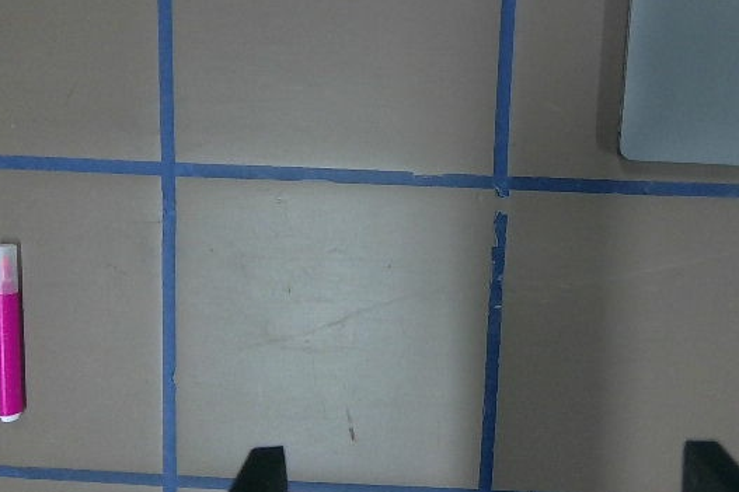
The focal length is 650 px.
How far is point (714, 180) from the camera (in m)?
0.46
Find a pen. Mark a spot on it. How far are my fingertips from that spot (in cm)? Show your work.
Where the fingertips would meet: at (480, 457), depth ≈ 16.0 cm
Pen: at (6, 331), depth ≈ 47.7 cm
Forward = object depth − fingertip depth = 47.7 − 16.0 = 31.7 cm
Right of the fingertips ≈ -32.4 cm
Down from the fingertips ≈ 2.2 cm
Distance = √(forward² + right² + down²) = √(31.7² + (-32.4)² + 2.2²) = 45.4 cm
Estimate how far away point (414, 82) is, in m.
0.46
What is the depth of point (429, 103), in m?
0.46
